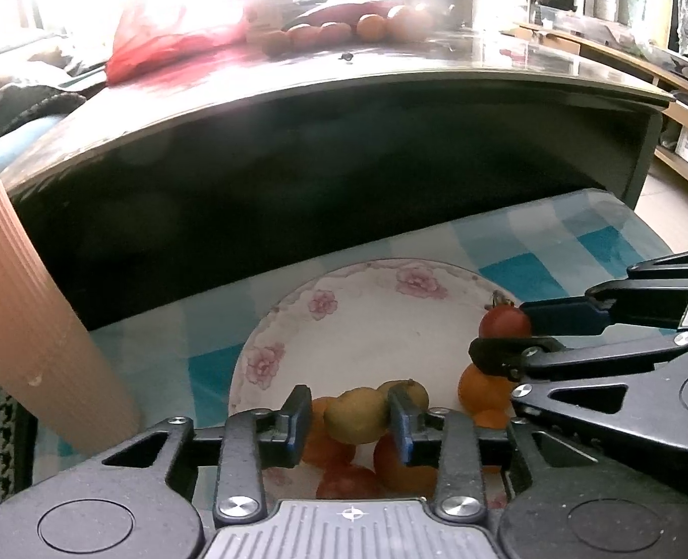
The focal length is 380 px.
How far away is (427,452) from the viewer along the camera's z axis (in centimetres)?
9.4

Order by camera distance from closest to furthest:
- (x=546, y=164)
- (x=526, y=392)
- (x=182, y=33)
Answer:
(x=526, y=392)
(x=546, y=164)
(x=182, y=33)

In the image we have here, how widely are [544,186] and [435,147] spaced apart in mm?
131

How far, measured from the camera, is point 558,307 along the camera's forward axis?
0.493 ft

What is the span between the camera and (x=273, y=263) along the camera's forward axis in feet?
0.884

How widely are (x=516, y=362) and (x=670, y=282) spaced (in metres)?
0.073

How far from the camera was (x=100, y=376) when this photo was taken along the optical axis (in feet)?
0.522

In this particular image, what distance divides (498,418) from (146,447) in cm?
14.4

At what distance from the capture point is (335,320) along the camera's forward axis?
0.744ft

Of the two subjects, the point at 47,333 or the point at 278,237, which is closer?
the point at 47,333

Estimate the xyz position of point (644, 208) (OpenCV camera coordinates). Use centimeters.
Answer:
(85.5, -22.6, 81.8)

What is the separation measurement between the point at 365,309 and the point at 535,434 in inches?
6.01

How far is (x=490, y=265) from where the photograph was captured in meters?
0.267

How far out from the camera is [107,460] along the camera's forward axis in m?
0.068

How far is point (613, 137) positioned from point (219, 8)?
55.3cm

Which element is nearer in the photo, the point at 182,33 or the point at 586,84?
the point at 586,84

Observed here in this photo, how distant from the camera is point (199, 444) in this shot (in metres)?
0.088

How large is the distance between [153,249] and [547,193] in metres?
0.326

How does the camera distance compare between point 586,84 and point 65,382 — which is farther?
point 586,84

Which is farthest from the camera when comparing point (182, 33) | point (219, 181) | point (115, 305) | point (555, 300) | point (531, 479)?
point (182, 33)

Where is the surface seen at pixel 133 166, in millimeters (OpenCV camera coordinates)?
(-117, -65, 182)

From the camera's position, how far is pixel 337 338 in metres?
0.220

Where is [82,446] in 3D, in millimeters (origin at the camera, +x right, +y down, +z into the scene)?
(-147, 89, 158)
